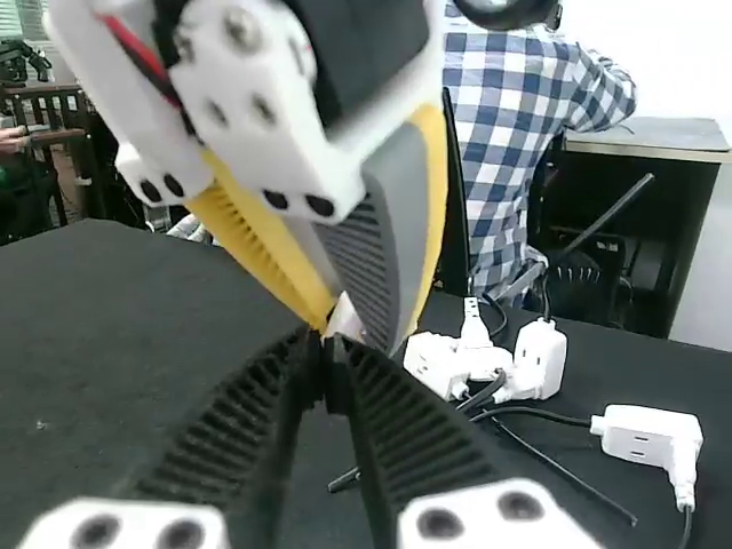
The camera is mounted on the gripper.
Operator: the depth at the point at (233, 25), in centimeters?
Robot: It's about 8.1 cm away.
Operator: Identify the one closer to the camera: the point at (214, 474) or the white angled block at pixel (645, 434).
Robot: Going with the point at (214, 474).
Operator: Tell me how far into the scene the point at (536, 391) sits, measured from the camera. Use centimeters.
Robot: Roughly 34.9 cm.
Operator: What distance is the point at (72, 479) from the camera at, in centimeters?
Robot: Approximately 30.2 cm.
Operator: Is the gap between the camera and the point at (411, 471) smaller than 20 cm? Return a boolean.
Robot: true
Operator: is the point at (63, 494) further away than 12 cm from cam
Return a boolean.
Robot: true
